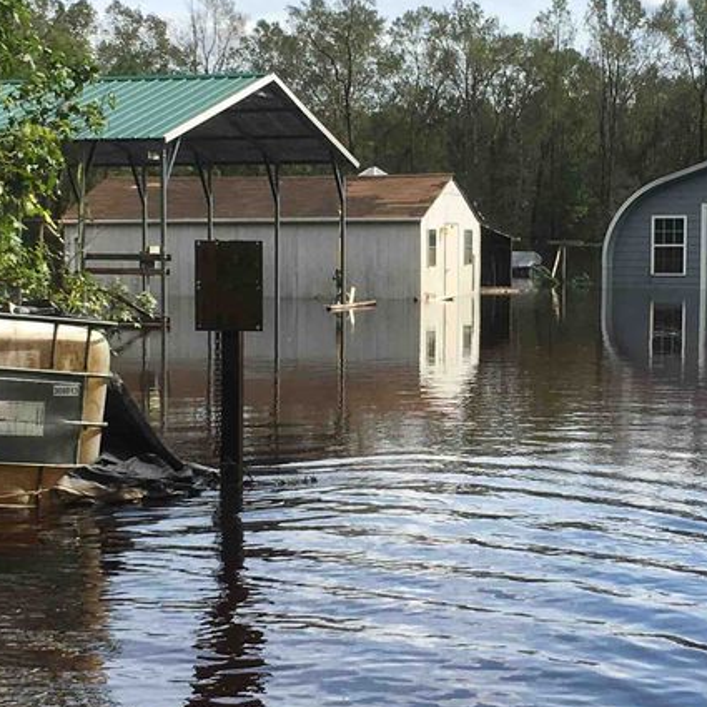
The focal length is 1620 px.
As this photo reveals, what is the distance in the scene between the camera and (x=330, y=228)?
137 ft

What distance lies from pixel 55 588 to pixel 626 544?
10.2 feet

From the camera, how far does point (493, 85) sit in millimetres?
76801

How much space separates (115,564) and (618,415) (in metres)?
7.86

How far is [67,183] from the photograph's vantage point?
3995 cm

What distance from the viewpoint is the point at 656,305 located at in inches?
1508

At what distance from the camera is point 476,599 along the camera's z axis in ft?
24.6

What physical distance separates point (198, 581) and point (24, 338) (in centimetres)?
246

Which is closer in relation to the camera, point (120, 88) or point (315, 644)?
point (315, 644)

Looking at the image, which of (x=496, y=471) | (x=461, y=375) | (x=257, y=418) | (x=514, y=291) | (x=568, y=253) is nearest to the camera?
(x=496, y=471)

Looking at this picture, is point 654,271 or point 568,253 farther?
point 568,253

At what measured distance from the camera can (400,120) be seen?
7486 centimetres

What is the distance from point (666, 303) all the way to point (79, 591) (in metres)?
32.5

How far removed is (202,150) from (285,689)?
96.5 feet

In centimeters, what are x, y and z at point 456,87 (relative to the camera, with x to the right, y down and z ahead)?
(489, -1256, 7653)

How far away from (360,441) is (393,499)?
3060 millimetres

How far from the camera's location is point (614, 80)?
78618mm

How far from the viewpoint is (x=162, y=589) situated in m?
7.76

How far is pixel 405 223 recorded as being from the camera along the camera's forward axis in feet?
136

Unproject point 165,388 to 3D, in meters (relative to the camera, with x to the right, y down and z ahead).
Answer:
(-2.05, 0.39, 17.90)

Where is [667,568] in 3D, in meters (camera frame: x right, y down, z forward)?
(1.61, 1.10, 8.21)

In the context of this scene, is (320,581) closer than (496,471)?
Yes

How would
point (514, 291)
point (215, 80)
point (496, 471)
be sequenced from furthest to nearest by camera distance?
point (514, 291), point (215, 80), point (496, 471)
